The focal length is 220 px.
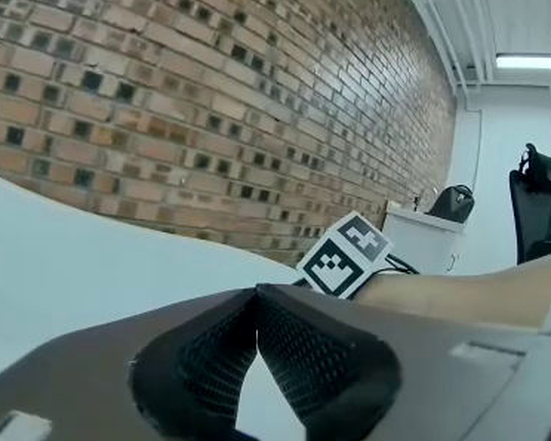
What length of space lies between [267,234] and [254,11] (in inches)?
31.35

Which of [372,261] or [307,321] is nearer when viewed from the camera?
[307,321]

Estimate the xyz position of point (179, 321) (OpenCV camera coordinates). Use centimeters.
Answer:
(-3.5, 4.0, 8.0)

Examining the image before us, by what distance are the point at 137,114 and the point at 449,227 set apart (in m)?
1.543

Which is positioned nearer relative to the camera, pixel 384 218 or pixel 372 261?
pixel 372 261

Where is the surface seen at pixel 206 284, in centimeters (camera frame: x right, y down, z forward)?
(-20.8, 20.6, 68.0)

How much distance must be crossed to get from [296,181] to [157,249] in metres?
0.556

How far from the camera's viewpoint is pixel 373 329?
0.075m

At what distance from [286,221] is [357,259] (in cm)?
67.5

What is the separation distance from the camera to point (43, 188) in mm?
370

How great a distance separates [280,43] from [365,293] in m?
0.776

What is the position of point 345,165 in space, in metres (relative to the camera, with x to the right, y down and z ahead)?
(0.340, -0.255, 1.032)

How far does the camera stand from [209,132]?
58.5 centimetres

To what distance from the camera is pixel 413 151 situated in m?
1.556

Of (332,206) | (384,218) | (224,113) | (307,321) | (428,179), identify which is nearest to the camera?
(307,321)

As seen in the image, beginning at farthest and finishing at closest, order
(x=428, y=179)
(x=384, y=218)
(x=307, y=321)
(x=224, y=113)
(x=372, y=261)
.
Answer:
(x=428, y=179) → (x=384, y=218) → (x=224, y=113) → (x=372, y=261) → (x=307, y=321)

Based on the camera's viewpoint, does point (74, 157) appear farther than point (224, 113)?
No

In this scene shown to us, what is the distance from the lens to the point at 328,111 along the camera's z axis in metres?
0.853

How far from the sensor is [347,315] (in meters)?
0.085

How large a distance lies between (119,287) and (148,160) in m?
0.353

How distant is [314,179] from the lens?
3.038 ft

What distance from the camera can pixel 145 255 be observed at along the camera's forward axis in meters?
0.542

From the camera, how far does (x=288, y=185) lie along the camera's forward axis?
0.845 metres
